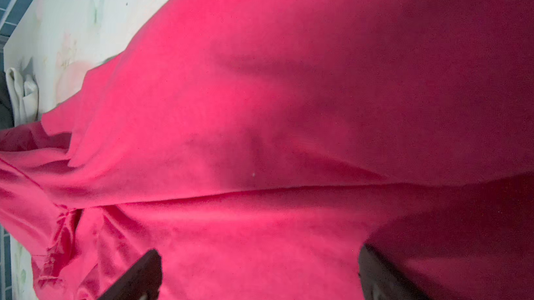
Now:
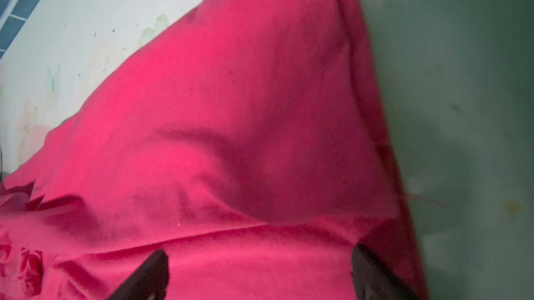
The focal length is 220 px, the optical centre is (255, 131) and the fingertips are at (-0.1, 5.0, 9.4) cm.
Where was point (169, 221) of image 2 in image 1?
[237, 171]
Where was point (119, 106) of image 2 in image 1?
[177, 38]
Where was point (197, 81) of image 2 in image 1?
[289, 3]
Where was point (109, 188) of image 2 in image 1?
[157, 129]
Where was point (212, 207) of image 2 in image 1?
[299, 158]
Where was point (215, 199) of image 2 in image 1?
[306, 149]
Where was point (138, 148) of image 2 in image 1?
[201, 87]
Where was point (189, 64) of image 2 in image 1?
out of view
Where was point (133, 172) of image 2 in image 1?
[190, 112]
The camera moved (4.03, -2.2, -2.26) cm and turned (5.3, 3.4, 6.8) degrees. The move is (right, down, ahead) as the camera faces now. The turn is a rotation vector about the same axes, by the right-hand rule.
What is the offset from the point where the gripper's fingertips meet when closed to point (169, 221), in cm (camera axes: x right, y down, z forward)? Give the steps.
Same point in image 1: (237, 171)
Lens distortion: small
Corrected for the turn = (237, 171) rotated by (-5.3, -3.4, -6.8) degrees = (230, 195)
Disparity in x = 230 - 169 = 61 px
Pixels from centre = 230 - 255 = -25 px
Depth = (focal length × move right - pixels from centre × move ahead) / disparity = (220 × 4.03 - (-25) × (-2.26)) / 61 = (886.6 - 56.5) / 61 = 830.1 / 61 = 13.6 cm
Right of the camera ≈ -5.4 cm
Down from the camera ≈ 5.2 cm
From the fingertips = (right, down, depth) - fingertips = (-5.4, 5.2, 13.6) - (-0.1, 5.0, 9.4) = (-5.3, 0.2, 4.2) cm
Between the fingers? no
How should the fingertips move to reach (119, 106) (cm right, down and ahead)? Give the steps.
Same point in image 1: (177, 38)
Lens distortion: small, but non-square pixels can throw off triangulation
Depth by eye ≈ 17.5 cm
Right of the camera = (x - centre x) × depth / focal length = (119 - 255) × 17.5 / 220 = -10.8 cm
Down from the camera = (y - centre y) × depth / focal length = (106 - 131) × 17.5 / 220 = -2.0 cm
From the fingertips = (right, down, depth) - fingertips = (-10.8, -2.0, 17.5) - (-0.1, 5.0, 9.4) = (-10.7, -7.0, 8.1) cm
Between the fingers? no
